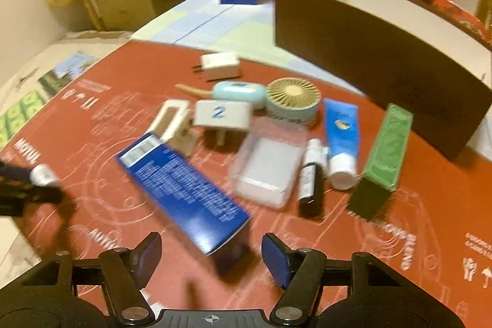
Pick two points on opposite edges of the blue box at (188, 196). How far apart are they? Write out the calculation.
True size ≈ 3.8 cm
Edges: (166, 217), (207, 180)
Size in pixels = √((207 - 166)² + (217 - 180)²) = 55 px
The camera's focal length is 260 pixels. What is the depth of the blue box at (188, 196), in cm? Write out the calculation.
Depth = focal length × true size / size in pixels = 260 × 3.8 / 55 = 18.0 cm
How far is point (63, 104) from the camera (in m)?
0.382
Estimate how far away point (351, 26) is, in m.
0.255
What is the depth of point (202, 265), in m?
0.212
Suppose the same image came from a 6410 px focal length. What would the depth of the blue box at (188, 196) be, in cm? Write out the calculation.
Depth = focal length × true size / size in pixels = 6410 × 3.8 / 55 = 442.9 cm
